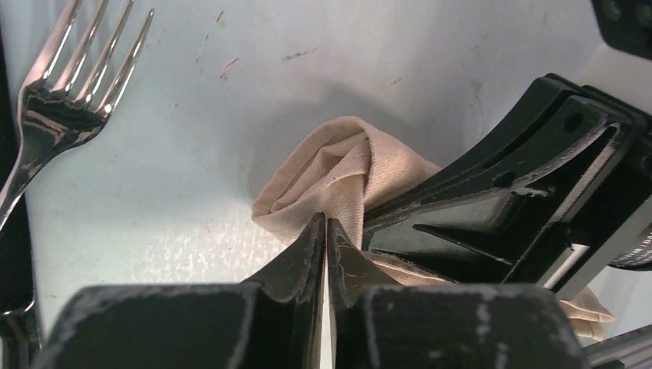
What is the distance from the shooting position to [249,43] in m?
0.14

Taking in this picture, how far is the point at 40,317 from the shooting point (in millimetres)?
137

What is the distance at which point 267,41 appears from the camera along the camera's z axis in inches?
5.74

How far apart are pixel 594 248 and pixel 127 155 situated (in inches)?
7.78

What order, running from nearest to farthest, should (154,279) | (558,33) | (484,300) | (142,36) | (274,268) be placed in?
(484,300) < (274,268) < (142,36) < (154,279) < (558,33)

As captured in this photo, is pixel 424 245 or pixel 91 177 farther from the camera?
pixel 424 245

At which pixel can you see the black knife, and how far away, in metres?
[11,254], 0.125 metres

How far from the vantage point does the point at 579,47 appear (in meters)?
0.24

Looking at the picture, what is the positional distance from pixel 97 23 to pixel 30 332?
0.13 meters

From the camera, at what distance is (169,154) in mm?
141

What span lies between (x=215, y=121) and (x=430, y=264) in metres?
0.13

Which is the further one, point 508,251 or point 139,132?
point 508,251

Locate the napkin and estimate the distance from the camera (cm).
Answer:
(346, 165), 15.0 cm

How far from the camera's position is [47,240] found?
131 mm

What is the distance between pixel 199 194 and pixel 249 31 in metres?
0.08

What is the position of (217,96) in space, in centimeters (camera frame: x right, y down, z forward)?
(-4.8, -3.9, 14.3)

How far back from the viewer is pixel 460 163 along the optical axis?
0.531ft

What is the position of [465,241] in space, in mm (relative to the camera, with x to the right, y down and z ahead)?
(67, 27, 161)

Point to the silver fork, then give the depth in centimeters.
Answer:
(70,101), 12.0 centimeters

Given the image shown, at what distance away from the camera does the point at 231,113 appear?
0.485 feet
